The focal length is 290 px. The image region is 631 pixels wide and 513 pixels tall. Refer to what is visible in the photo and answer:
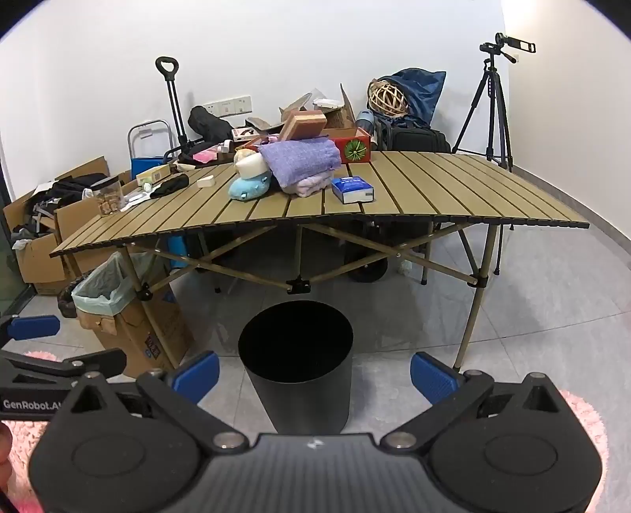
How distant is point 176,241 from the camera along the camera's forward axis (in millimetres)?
1258

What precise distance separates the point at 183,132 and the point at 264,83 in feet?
1.532

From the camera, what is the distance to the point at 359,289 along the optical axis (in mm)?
1098

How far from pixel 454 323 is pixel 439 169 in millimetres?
513

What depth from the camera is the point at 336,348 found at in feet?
2.074

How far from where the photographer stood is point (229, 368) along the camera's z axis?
833 mm

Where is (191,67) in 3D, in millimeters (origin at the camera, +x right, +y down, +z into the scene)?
(-648, -1126, 1104)

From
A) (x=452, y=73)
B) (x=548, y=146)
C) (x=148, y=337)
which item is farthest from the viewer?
(x=548, y=146)

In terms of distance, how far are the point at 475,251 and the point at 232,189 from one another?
3.868ft

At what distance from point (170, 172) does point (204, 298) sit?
523 millimetres

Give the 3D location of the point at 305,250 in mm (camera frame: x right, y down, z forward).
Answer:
(-56, -161, 1378)

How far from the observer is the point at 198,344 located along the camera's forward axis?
92.0 cm

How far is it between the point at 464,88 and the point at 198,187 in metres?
1.416

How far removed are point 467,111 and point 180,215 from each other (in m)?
1.503

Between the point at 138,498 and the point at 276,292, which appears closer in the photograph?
the point at 138,498

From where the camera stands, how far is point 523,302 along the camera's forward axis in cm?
93.0

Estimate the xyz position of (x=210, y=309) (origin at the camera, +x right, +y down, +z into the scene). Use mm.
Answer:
(-410, 93, 1072)

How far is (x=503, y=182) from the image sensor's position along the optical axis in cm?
57.0

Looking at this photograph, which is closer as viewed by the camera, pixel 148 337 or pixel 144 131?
pixel 148 337

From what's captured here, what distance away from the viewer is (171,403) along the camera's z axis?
2.58 inches

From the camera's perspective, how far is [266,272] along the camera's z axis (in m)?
1.255

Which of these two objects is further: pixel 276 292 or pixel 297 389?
pixel 276 292

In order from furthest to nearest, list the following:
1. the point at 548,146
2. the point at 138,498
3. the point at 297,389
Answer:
the point at 548,146 > the point at 297,389 > the point at 138,498
